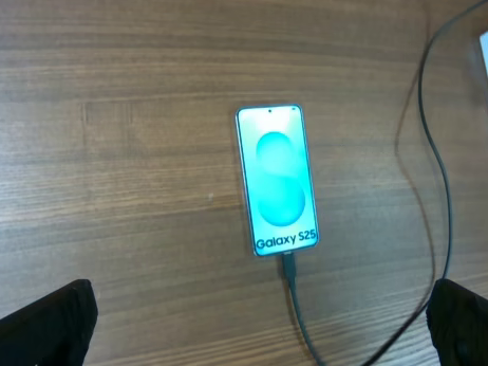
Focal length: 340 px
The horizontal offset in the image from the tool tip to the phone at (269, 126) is 5 mm to the right.
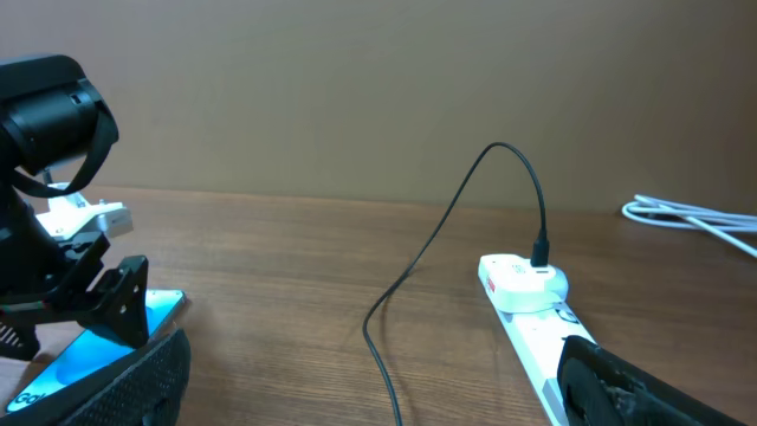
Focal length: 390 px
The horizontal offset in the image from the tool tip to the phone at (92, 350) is 246 mm to the left.
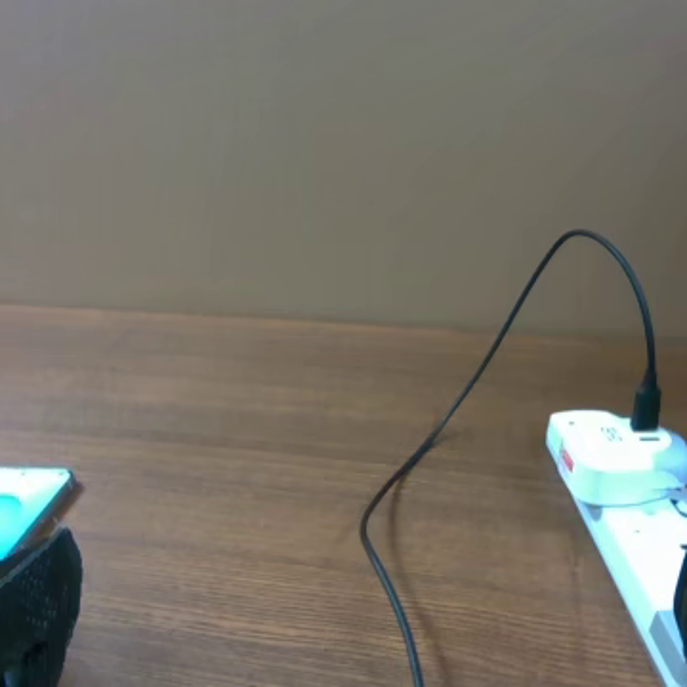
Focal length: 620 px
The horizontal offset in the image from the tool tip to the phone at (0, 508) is 231 mm to the left.
